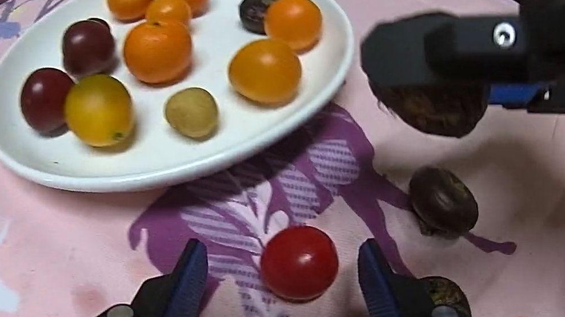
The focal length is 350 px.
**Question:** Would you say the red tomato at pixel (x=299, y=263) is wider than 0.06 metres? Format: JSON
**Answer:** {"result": false}

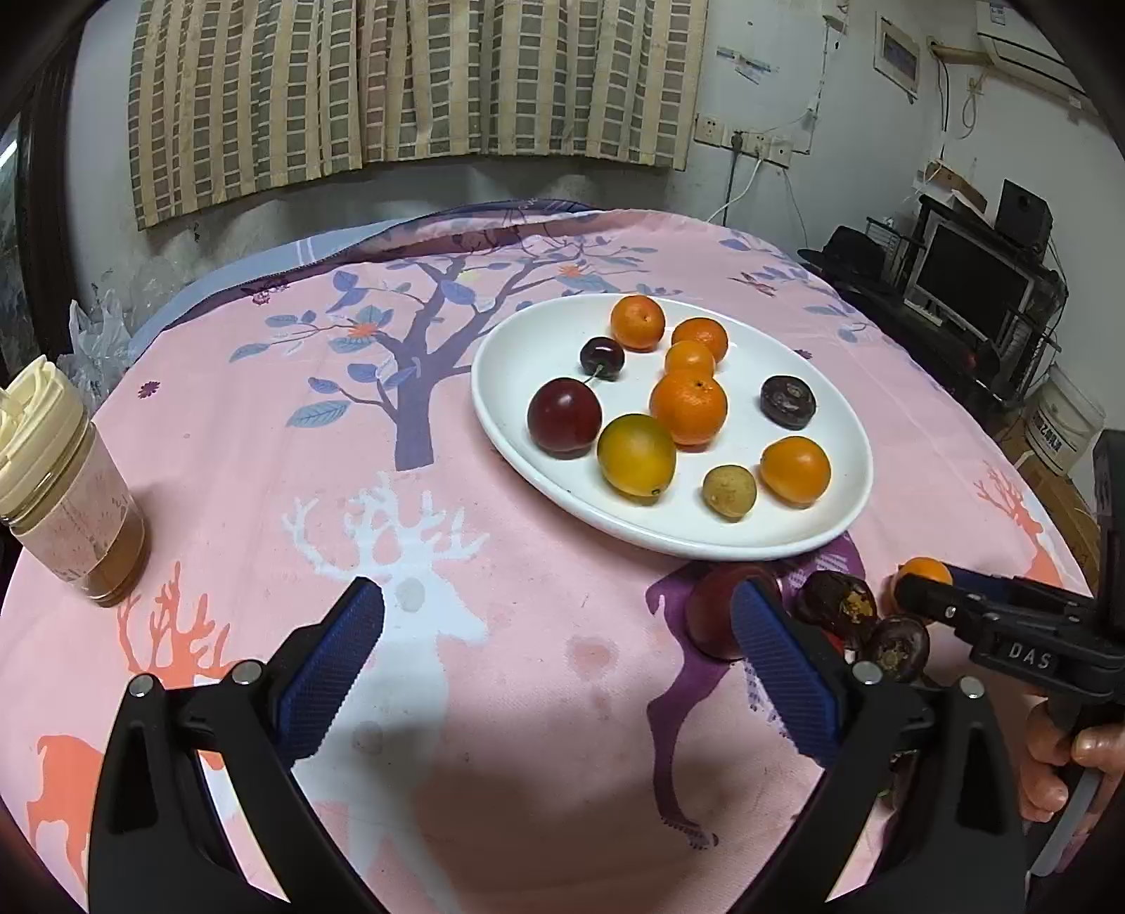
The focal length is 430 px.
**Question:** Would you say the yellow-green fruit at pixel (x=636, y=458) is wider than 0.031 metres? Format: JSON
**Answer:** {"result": true}

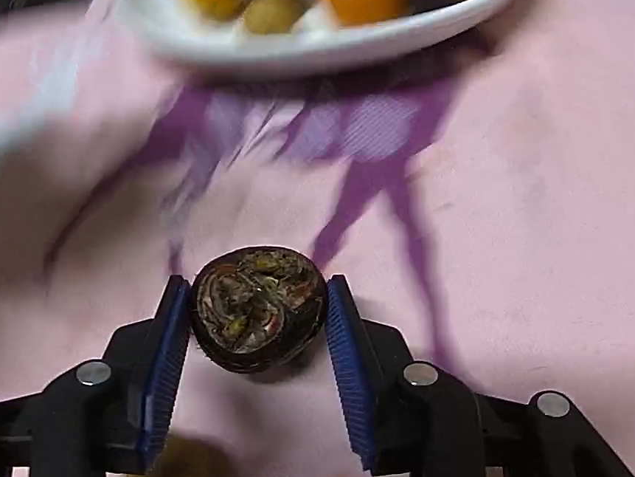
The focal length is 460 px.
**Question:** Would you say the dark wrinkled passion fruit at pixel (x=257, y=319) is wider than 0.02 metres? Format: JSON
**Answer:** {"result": true}

